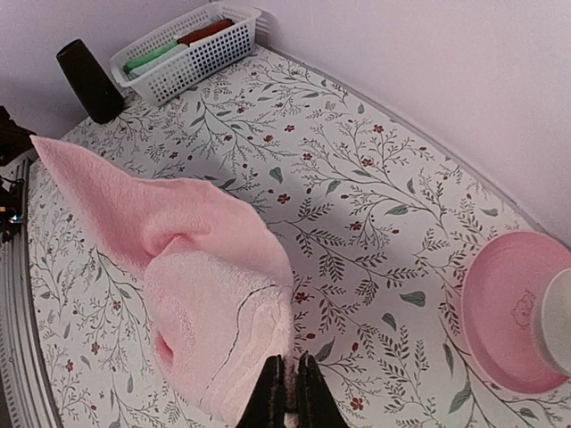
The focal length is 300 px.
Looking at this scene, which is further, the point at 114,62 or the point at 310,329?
the point at 114,62

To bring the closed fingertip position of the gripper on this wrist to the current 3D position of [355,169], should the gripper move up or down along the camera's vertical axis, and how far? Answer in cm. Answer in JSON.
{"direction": "up", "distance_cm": 11.3}

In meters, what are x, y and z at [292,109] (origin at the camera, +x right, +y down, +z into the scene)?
(0.010, -0.183, 0.520)

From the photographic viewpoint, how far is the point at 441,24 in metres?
0.29

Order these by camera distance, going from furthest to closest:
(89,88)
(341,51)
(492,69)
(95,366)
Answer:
(89,88), (341,51), (95,366), (492,69)

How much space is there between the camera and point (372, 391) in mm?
271

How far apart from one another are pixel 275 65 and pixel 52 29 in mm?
602

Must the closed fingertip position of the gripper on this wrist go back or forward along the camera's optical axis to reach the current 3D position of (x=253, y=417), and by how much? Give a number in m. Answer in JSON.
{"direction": "back", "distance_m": 0.035}

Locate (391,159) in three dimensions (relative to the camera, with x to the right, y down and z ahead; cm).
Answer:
(15.3, -7.7, 42.3)

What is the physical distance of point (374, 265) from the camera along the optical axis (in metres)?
0.35

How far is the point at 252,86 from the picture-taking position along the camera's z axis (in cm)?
58.4

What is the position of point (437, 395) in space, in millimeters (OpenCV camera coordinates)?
(158, 193, 252)

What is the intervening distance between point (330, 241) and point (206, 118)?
35.2 centimetres

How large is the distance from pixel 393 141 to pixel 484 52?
201 millimetres

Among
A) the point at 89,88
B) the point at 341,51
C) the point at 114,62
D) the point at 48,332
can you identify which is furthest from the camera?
the point at 114,62

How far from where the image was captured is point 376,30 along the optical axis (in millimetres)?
394

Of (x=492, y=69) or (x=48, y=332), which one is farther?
(x=48, y=332)

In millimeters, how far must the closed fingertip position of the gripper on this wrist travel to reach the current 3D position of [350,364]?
236

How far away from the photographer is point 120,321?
14.23 inches

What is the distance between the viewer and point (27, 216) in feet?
1.74

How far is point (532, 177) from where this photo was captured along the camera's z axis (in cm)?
30.7

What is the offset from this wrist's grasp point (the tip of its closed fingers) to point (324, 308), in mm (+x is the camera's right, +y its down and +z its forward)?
(41, 56, 237)

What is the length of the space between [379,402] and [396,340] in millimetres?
71

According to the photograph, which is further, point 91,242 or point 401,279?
point 91,242

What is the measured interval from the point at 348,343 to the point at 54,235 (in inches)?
21.87

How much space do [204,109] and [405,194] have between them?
0.42 m

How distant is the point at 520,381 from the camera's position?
225 mm
